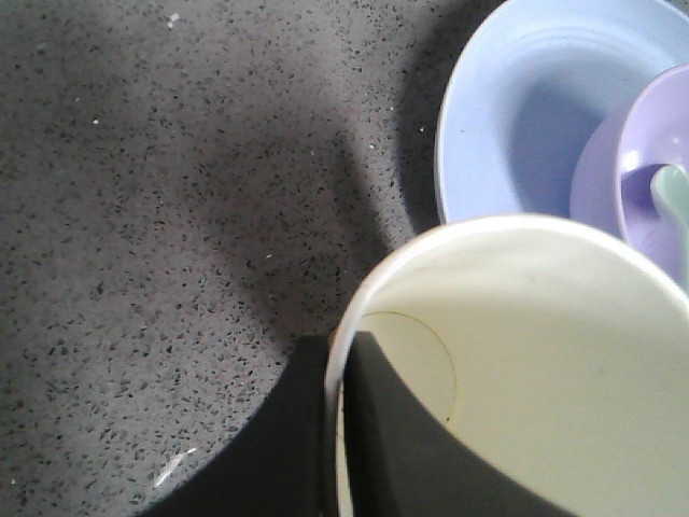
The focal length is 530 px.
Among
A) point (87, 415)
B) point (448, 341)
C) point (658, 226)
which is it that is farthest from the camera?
point (658, 226)

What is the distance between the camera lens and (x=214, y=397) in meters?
0.21

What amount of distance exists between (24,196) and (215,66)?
9.5cm

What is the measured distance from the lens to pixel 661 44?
11.82 inches

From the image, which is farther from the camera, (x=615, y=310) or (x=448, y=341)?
(x=448, y=341)

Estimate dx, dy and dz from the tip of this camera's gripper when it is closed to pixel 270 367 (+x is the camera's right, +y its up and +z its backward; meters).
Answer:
(-0.027, -0.026, -0.101)

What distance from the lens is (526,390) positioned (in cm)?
14.9

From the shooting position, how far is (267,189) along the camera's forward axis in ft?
0.77

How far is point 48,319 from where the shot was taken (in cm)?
20.0

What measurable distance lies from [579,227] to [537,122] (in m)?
0.18

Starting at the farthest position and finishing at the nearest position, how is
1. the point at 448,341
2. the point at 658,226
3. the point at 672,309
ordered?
1. the point at 658,226
2. the point at 448,341
3. the point at 672,309

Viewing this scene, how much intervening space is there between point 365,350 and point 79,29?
193mm

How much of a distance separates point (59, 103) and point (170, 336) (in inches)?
4.05

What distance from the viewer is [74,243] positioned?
20.7 cm

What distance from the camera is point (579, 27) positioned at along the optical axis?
284 mm

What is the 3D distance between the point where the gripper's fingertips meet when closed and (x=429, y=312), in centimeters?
5.6

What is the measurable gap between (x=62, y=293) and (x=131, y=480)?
75 mm

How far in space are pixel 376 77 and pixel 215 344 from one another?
14.5cm

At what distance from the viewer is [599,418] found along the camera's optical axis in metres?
0.13

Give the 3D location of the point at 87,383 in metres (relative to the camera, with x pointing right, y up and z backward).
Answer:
(-0.093, -0.057, -0.200)

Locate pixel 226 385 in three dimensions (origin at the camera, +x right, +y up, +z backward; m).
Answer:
(-0.044, -0.062, -0.215)

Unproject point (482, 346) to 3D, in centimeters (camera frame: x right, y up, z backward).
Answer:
(4.4, -3.4, -16.0)

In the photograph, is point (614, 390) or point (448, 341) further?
point (448, 341)

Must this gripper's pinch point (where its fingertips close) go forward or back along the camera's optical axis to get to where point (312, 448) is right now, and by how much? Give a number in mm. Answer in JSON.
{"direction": "back", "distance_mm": 46}

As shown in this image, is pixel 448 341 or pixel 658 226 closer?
pixel 448 341

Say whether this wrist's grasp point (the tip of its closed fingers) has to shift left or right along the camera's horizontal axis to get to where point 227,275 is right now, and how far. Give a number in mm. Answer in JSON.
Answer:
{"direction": "left", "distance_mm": 46}

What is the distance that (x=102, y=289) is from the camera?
207 millimetres
